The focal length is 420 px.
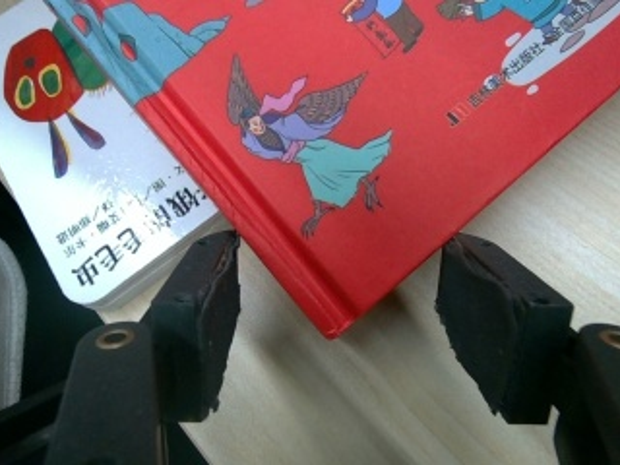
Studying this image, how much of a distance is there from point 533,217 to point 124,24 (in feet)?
0.389

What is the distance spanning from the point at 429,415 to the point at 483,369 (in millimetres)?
40

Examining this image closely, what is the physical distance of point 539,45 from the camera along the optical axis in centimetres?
9.0

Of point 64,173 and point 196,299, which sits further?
point 64,173

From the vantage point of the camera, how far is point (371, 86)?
87 mm

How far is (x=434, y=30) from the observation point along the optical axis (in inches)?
3.52

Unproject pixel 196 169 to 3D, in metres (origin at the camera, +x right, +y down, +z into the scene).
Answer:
(-0.023, -0.013, 0.083)

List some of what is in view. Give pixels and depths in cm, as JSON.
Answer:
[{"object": "white book", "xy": [99, 206], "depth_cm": 12.7}]

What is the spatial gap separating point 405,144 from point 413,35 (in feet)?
0.078

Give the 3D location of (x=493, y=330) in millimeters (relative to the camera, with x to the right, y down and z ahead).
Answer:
(31, 17, 72)

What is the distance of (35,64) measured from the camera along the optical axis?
149 mm

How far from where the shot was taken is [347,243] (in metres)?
0.083

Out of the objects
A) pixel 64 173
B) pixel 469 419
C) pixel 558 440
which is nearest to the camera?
pixel 558 440

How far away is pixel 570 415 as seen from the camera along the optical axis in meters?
0.062

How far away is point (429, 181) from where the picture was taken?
85 mm

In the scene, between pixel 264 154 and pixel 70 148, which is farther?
pixel 70 148

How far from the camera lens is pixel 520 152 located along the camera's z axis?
87mm
